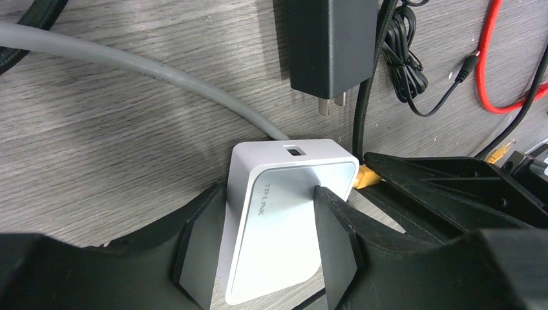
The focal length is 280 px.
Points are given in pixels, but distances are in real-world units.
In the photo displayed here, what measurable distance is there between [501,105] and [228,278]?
334 millimetres

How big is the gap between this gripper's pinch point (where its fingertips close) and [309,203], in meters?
0.024

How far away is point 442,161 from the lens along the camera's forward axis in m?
0.188

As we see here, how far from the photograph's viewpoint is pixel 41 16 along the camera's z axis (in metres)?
0.080

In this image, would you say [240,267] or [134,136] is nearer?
[134,136]

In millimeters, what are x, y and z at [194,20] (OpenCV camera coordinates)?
(-30, -52, 106)

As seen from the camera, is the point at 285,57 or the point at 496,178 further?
the point at 496,178

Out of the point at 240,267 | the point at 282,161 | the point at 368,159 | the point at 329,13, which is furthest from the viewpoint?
the point at 368,159

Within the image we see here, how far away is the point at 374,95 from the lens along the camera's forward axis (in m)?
0.182

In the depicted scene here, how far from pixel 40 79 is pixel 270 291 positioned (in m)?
0.161

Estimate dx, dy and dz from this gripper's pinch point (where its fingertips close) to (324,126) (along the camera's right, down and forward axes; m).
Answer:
(0.034, -0.036, 0.021)

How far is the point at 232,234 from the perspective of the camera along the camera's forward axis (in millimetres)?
144

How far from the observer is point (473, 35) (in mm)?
211

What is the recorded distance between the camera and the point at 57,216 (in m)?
0.113

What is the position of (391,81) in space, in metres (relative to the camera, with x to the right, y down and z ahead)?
(0.078, -0.049, 0.184)

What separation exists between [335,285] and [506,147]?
0.367m

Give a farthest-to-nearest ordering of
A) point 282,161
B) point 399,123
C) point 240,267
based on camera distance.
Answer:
1. point 399,123
2. point 240,267
3. point 282,161

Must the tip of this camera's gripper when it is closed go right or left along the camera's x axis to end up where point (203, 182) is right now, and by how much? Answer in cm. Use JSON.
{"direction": "left", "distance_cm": 3.3}

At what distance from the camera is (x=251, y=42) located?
122 millimetres

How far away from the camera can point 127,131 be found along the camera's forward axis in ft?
0.368

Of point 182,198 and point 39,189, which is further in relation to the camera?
point 182,198

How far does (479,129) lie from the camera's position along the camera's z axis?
11.91 inches

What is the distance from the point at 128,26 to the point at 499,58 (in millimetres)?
300

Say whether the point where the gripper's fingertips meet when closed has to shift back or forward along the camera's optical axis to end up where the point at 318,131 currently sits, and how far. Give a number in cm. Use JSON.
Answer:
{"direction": "forward", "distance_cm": 2.1}

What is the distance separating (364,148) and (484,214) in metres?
0.083

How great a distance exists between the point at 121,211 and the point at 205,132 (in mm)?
53

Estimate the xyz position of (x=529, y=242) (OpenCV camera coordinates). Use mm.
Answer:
(31, 11, 34)
